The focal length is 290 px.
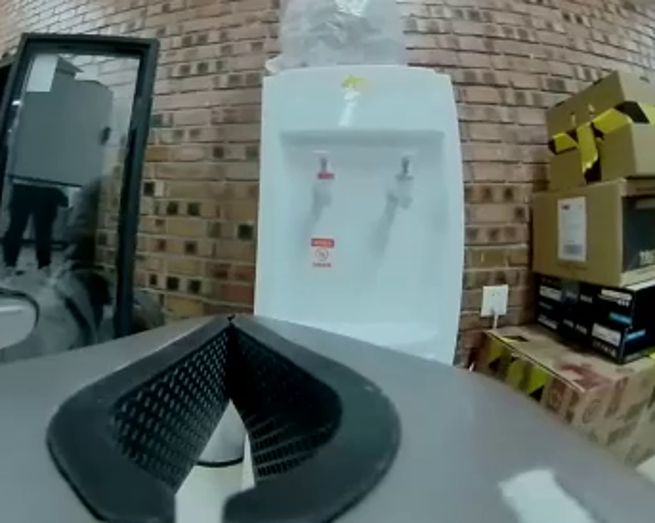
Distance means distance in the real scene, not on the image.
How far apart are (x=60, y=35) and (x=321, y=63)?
0.646 metres

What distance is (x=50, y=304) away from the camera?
1.650 ft

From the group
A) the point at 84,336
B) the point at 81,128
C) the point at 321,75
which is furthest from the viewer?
the point at 84,336

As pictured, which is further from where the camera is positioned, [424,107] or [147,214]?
[147,214]

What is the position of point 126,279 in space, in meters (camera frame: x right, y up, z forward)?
(-0.412, -0.061, 0.520)

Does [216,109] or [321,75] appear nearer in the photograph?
[321,75]

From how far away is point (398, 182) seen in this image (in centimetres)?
39.7

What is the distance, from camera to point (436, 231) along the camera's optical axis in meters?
0.436

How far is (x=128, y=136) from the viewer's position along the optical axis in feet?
1.579

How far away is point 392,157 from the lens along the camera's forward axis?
0.426 meters

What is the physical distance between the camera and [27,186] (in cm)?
40.3

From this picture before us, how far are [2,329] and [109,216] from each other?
54.0cm

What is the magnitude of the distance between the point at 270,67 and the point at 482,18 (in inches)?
34.77

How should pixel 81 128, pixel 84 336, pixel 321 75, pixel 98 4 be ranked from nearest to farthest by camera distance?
pixel 321 75 < pixel 81 128 < pixel 84 336 < pixel 98 4

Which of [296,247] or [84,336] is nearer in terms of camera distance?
[296,247]

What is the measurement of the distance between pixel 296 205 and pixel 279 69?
0.252 m

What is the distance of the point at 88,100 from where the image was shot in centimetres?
43.3

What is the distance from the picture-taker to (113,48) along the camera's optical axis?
41.5 centimetres

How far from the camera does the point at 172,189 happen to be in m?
0.780

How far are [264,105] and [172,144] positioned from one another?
0.565 metres

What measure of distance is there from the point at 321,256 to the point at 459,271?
20.0 centimetres

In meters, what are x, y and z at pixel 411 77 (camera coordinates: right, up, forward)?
(0.143, 0.262, 0.385)

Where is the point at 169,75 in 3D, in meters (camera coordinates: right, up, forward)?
(-0.510, 0.617, 0.719)
